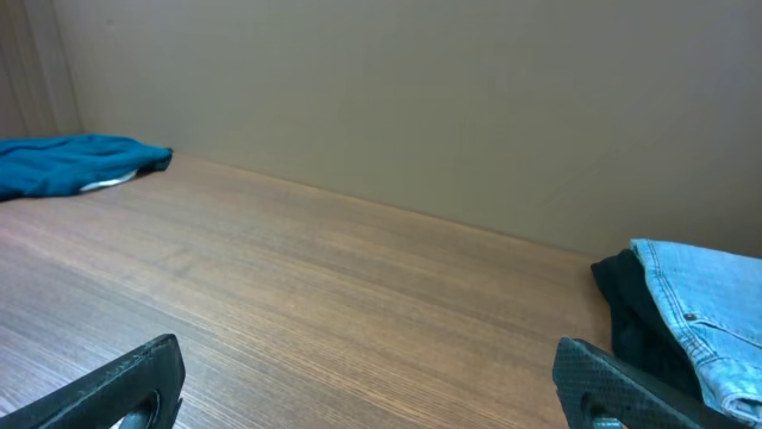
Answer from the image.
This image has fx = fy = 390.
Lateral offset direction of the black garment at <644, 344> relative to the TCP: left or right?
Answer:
right
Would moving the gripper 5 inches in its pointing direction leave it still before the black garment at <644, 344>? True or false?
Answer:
true
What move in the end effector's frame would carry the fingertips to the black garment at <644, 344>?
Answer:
right 10.0 inches; down 7.6 inches; forward 8.2 inches
